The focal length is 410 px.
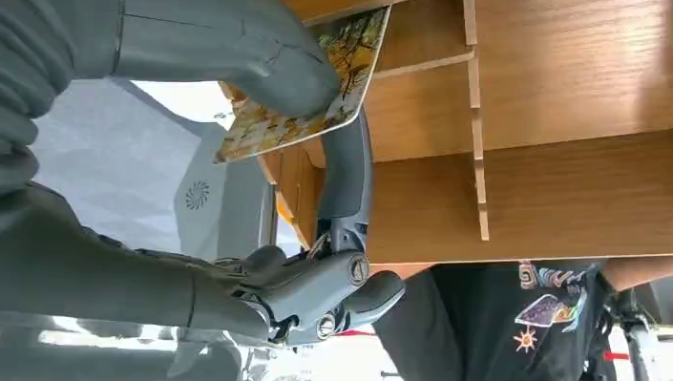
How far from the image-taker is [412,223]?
22.9 cm

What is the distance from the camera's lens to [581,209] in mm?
206

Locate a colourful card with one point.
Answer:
(346, 47)

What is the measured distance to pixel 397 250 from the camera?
0.225 meters

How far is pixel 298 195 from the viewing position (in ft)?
0.749

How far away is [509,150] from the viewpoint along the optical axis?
234mm

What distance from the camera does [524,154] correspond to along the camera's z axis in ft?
0.751

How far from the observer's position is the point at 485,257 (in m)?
0.208

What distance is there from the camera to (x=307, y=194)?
0.788ft
